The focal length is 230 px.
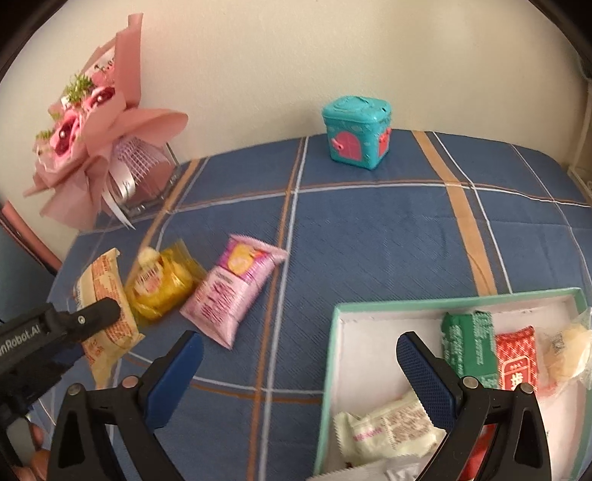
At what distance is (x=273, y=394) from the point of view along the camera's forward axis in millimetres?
157

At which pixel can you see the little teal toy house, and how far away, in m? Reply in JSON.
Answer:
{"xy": [356, 132], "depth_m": 0.262}

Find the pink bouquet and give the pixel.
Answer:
[89, 147]

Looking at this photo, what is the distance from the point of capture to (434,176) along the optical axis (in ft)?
0.874

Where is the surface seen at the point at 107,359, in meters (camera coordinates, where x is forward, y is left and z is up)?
(0.107, 0.133, -0.079)

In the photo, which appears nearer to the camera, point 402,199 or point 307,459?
point 307,459

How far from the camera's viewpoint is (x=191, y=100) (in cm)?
34.6

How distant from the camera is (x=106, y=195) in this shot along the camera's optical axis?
26.8 centimetres

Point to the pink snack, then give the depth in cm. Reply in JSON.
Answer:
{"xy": [233, 292], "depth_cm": 18.9}

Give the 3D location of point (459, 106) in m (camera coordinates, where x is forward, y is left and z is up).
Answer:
(0.293, -0.289, 0.251)

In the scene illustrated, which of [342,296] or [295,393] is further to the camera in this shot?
[342,296]

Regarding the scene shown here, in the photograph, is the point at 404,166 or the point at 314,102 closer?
the point at 404,166

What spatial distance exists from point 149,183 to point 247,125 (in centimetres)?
20.5

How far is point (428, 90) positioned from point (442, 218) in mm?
251

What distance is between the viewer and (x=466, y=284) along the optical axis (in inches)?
6.91

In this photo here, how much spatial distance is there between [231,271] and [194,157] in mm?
355

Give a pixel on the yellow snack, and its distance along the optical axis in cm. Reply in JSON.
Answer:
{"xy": [161, 288], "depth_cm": 20.8}

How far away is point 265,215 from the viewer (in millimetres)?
277

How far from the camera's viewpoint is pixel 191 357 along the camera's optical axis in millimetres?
82

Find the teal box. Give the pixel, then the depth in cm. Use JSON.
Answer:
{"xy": [330, 361], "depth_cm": 14.0}

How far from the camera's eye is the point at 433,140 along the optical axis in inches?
12.86
